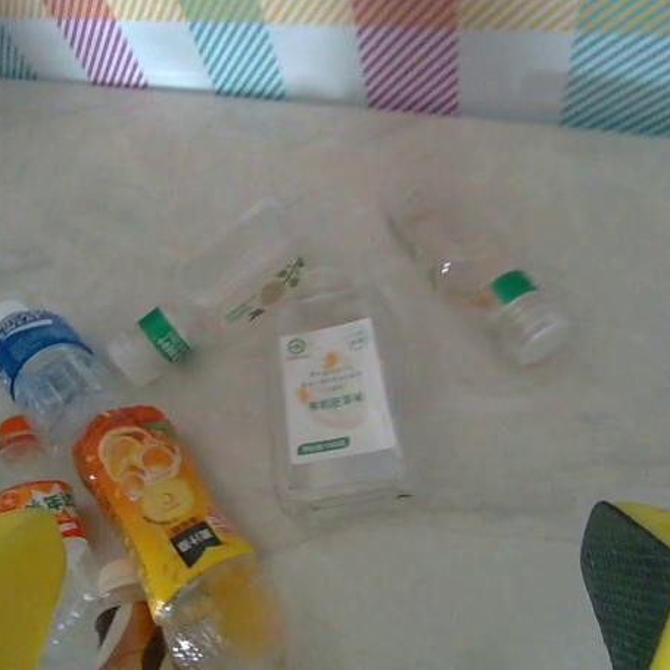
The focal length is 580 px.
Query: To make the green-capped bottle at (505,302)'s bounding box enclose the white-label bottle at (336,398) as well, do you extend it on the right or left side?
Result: left
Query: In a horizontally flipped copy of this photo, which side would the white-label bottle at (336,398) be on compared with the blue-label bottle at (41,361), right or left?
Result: left
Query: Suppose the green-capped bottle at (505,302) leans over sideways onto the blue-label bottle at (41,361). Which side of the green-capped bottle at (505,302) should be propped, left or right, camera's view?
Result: left
